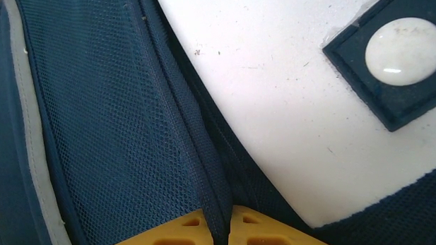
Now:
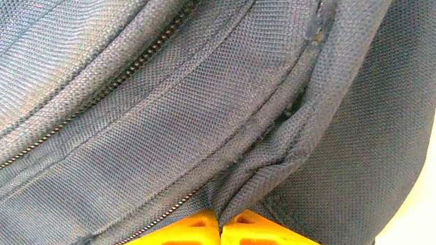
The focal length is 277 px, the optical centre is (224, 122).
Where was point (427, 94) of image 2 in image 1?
out of view
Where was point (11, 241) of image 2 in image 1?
out of view
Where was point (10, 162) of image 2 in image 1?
out of view
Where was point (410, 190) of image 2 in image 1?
out of view
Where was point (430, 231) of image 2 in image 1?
out of view
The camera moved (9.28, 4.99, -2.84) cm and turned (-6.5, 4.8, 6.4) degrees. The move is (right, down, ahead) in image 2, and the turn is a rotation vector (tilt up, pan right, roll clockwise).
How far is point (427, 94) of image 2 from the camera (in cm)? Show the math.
Match in image 1: out of view, so can't triangulate
Estimated depth ≈ 9.8 cm
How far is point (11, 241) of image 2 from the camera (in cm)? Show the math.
Match in image 1: out of view, so can't triangulate
Estimated depth ≈ 10.8 cm
